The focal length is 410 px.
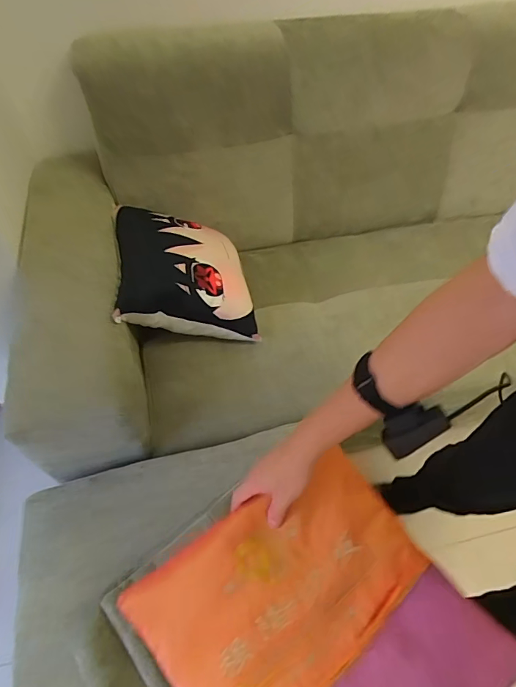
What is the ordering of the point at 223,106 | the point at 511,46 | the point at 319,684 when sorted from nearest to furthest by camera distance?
the point at 319,684
the point at 223,106
the point at 511,46

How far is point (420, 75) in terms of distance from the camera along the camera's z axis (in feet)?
3.450

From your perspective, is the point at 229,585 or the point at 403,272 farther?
the point at 403,272

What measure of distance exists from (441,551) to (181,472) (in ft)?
2.558

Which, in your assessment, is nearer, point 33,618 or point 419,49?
point 33,618

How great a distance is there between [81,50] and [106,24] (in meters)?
0.104

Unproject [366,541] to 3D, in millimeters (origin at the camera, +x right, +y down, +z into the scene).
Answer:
(141, 258, 534)

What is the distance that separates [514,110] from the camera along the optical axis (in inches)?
44.60

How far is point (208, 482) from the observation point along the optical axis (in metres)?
0.783

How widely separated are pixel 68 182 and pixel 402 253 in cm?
93.2

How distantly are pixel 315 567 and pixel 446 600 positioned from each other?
167 millimetres

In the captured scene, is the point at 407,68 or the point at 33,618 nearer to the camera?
the point at 33,618

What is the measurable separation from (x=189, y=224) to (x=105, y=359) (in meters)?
0.405

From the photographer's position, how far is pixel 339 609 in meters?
0.497

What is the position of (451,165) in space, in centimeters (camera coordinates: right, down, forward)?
(57.0, -52.5, 120.7)

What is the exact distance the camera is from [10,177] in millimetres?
1498

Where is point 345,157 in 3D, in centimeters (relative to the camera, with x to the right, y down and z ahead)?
(24.3, -51.7, 113.9)

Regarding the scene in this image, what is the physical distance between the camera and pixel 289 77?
0.959 meters

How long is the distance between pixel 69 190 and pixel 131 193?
148mm

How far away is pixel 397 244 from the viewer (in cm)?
123.1

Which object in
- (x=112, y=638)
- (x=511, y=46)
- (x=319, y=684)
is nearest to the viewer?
(x=319, y=684)

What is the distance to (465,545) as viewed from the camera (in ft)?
3.580

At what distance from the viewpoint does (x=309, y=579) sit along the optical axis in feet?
1.668
